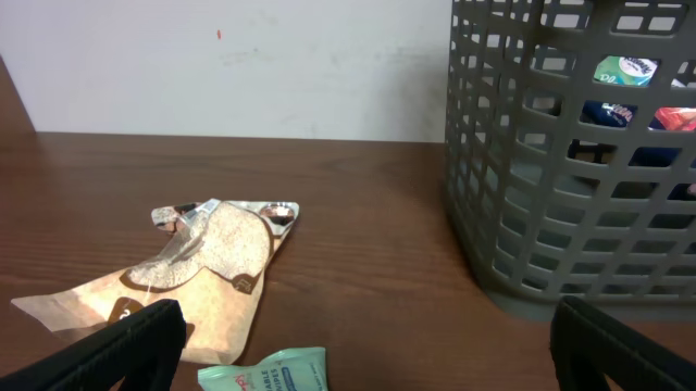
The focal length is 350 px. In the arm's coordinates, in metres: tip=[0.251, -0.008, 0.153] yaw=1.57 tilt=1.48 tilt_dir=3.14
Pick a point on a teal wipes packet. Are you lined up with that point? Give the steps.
Teal wipes packet: at (290, 370)
Going straight down, the gripper lands: below the image
Error right in the image ≈ -0.034 m
Error up in the image ≈ 0.070 m
Image right, in the arm's axes = (cos(yaw), sin(yaw)) = (cos(1.57), sin(1.57)) = (0.001, 1.000)
Image up, in the arm's axes = (-sin(yaw), cos(yaw)) = (-1.000, 0.001)
Move = error right × image right + error up × image up = -0.034 × (0.001, 1.000) + 0.070 × (-1.000, 0.001) = (-0.070, -0.034) m
New position = tip + move = (0.251, -0.008) + (-0.070, -0.034) = (0.181, -0.042) m
Distance to move = √((-0.070)² + (-0.034)²) = 0.078 m
Lined up (within 0.02 m)? 0.078 ≥ 0.02, so no
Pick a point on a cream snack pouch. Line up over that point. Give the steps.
Cream snack pouch: at (203, 272)
Going straight down, the gripper lands: below the image
Error right in the image ≈ -0.125 m
Error up in the image ≈ 0.165 m
Image right, in the arm's axes = (cos(yaw), sin(yaw)) = (cos(1.57), sin(1.57)) = (0.001, 1.000)
Image up, in the arm's axes = (-sin(yaw), cos(yaw)) = (-1.000, 0.001)
Move = error right × image right + error up × image up = -0.125 × (0.001, 1.000) + 0.165 × (-1.000, 0.001) = (-0.165, -0.125) m
New position = tip + move = (0.251, -0.008) + (-0.165, -0.125) = (0.086, -0.133) m
Distance to move = √((-0.165)² + (-0.125)²) = 0.207 m
Lined up before the move (within 0.02 m)? 0.207 ≥ 0.02, so no
